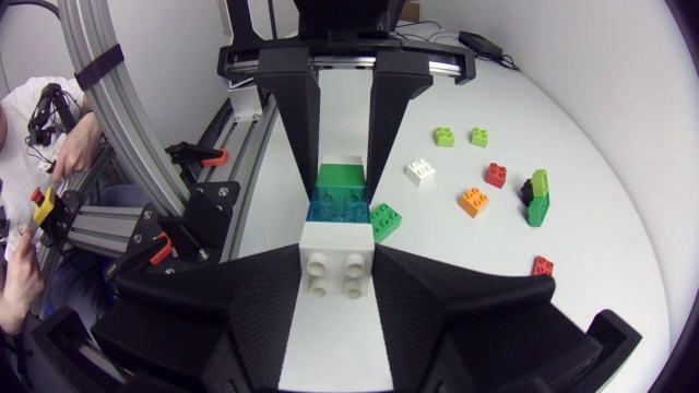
- Can you tell how far the point at (318, 204) is from the camera, in cm?
- It's roughly 13.0 cm from the lens.
- What's the z-distance of the point at (365, 42) from the camera, in cm?
- 11.7 cm or so.
- For the point at (403, 123) and the point at (451, 18), whose distance to the camera is larger?
- The more distant is the point at (451, 18).
